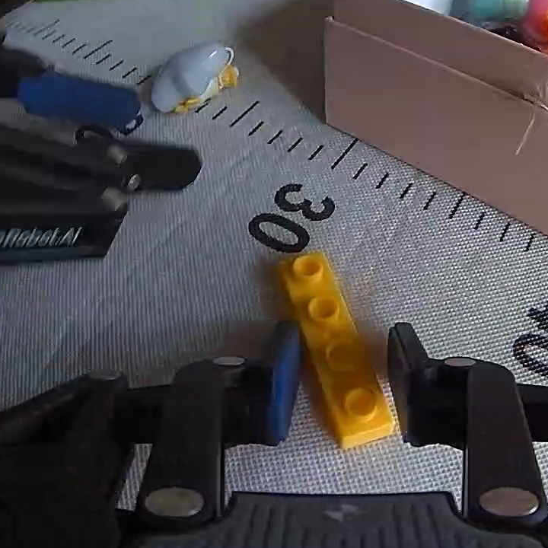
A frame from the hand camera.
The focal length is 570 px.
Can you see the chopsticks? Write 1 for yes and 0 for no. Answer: 0
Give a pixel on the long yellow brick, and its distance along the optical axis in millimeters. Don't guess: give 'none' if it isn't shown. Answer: x=334, y=358, 156 millimeters
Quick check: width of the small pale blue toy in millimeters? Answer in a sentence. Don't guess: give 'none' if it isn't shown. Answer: The real-world width of the small pale blue toy is close to 26 millimeters.
